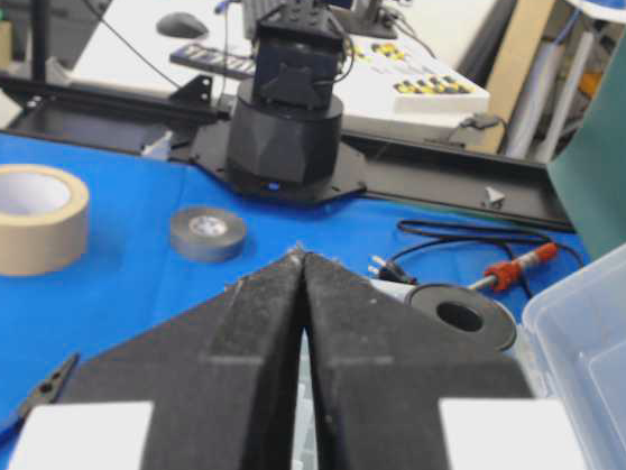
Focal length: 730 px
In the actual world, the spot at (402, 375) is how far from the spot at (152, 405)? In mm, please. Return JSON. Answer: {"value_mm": 29}
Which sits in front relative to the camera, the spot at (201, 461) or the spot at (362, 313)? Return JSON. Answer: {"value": "spot at (201, 461)"}
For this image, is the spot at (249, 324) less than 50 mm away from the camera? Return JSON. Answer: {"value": false}
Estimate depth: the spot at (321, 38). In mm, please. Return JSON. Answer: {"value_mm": 679}
